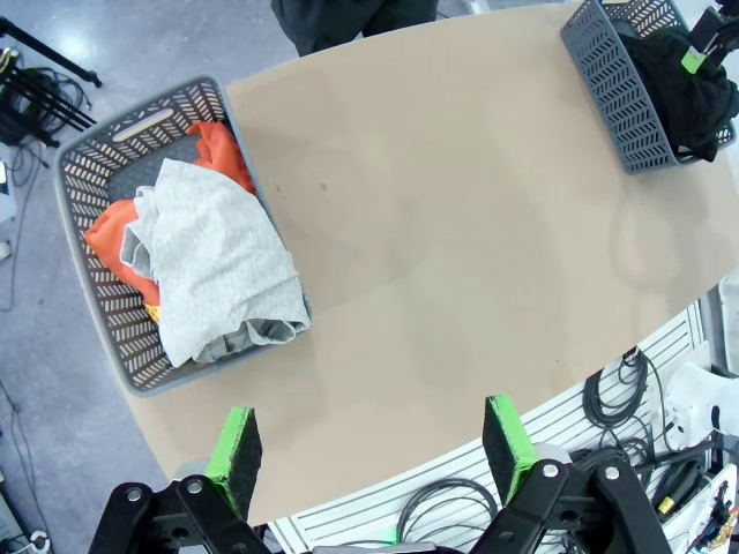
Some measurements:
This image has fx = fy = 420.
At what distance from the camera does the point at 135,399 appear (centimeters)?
51.3 centimeters.
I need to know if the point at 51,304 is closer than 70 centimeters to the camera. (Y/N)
N.
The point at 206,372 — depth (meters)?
0.403 meters.
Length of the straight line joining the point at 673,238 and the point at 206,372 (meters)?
0.757 meters.
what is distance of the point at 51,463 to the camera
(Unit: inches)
51.6 inches.
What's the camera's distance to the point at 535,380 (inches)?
22.5 inches.
